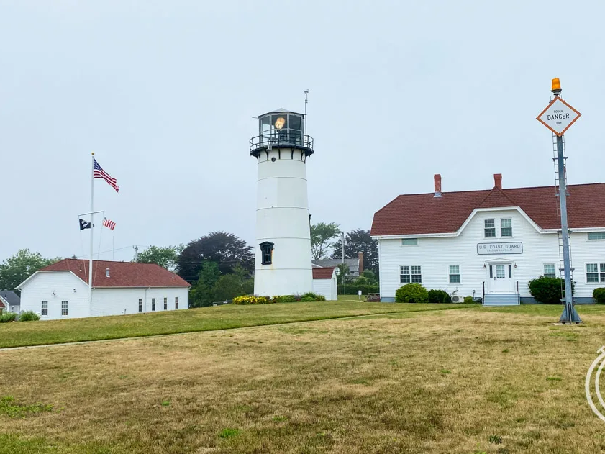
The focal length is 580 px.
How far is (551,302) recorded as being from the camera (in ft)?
108

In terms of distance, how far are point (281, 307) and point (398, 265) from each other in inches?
381

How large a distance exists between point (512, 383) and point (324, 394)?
2.85m

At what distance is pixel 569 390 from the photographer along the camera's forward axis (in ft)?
28.1

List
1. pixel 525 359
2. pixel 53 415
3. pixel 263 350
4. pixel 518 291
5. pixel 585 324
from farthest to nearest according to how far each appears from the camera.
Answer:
1. pixel 518 291
2. pixel 585 324
3. pixel 263 350
4. pixel 525 359
5. pixel 53 415

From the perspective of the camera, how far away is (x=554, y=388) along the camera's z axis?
867 cm

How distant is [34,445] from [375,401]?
14.7 feet

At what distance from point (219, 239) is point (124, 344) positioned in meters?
55.0

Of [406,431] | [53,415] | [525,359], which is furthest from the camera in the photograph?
[525,359]

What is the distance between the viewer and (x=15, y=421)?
777 centimetres

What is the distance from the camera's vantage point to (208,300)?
61.8 m

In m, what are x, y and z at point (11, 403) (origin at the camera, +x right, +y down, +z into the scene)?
(-4.61, 2.80, 8.97)

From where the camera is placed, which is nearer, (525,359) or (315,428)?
(315,428)

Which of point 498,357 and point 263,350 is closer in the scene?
point 498,357

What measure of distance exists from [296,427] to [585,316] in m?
16.7

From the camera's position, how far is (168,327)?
21325 mm

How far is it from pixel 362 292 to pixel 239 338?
49.0 meters

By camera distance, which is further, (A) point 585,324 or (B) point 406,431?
(A) point 585,324

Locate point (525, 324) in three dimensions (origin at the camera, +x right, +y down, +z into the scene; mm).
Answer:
(6658, 2936, 18021)

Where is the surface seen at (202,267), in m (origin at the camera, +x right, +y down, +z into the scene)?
(-11.56, 4.66, 66.72)

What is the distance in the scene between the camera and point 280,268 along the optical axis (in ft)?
126

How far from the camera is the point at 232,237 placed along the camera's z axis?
2810 inches

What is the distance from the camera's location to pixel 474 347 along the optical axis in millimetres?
13106
